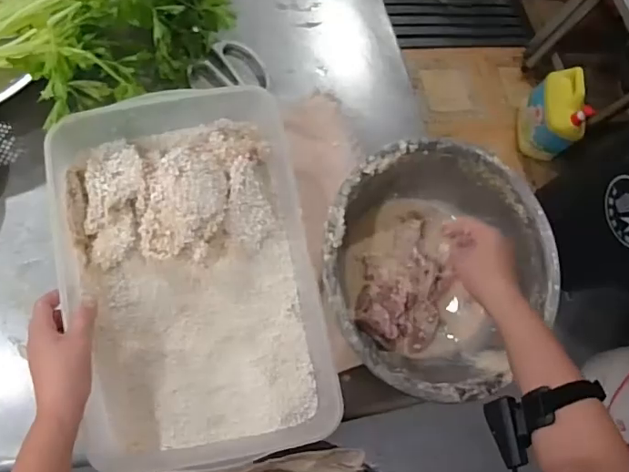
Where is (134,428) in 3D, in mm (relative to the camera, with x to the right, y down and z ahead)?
(-186, 202, 544)

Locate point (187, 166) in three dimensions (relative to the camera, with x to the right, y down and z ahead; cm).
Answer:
(-12.2, -6.7, 53.2)

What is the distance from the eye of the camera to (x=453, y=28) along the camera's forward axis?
67.76 inches

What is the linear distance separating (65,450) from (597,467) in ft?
1.442

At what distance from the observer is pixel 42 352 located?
0.448m

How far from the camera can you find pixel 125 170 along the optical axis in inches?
21.58

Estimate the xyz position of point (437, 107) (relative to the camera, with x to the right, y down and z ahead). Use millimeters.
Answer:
(376, -385, 1645)

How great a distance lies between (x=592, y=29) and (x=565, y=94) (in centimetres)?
53.0

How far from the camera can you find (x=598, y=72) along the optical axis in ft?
5.940

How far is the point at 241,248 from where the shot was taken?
58.2cm

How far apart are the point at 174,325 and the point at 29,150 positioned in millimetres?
281

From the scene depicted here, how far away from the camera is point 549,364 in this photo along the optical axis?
46.9 cm

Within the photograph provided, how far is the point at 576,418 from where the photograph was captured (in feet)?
1.410

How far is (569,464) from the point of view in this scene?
40.7 centimetres

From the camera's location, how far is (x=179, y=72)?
642 mm
